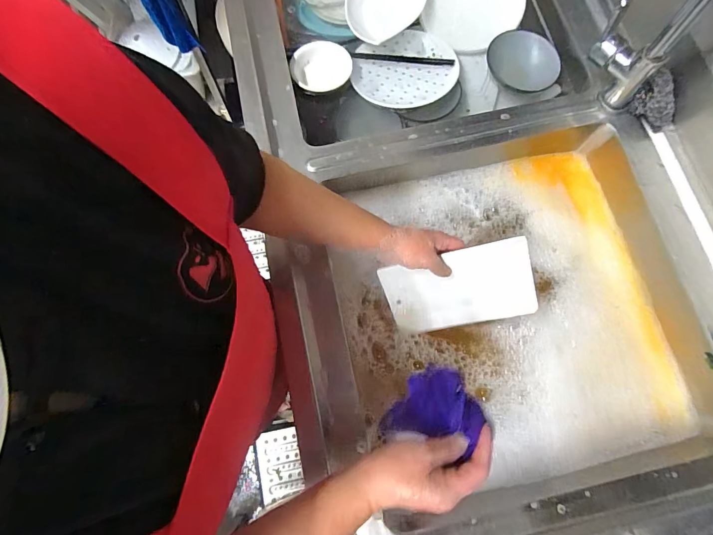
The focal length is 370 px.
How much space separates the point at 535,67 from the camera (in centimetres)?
67.5

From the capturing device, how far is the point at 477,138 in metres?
0.603

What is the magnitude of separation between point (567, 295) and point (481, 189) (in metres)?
0.233

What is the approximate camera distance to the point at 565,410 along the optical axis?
569mm

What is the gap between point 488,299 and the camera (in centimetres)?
57.2

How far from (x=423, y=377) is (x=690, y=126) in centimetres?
58.1

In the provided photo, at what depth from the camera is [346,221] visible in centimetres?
46.4

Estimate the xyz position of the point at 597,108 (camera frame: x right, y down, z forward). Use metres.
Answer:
(0.400, -0.263, 0.612)

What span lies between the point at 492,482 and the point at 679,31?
664 millimetres

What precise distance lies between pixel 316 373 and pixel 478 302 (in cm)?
27.1

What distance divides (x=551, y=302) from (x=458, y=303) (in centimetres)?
16.7

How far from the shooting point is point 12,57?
17.6 cm

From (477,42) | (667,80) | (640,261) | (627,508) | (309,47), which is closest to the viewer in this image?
(627,508)

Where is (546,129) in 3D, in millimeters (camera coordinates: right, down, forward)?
(311, -227, 607)

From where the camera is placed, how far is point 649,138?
59.3cm

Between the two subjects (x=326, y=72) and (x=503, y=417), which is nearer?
(x=503, y=417)

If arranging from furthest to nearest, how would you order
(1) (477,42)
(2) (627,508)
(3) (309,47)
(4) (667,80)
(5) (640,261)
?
(1) (477,42) > (3) (309,47) > (5) (640,261) > (4) (667,80) > (2) (627,508)

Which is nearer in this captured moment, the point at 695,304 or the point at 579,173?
the point at 695,304

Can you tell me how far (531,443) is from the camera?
1.807 ft

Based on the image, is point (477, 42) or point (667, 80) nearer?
point (667, 80)

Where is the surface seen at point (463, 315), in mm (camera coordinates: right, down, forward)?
(172, 77, 593)

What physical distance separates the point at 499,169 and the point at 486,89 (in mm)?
164

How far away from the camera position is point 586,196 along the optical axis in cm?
64.9
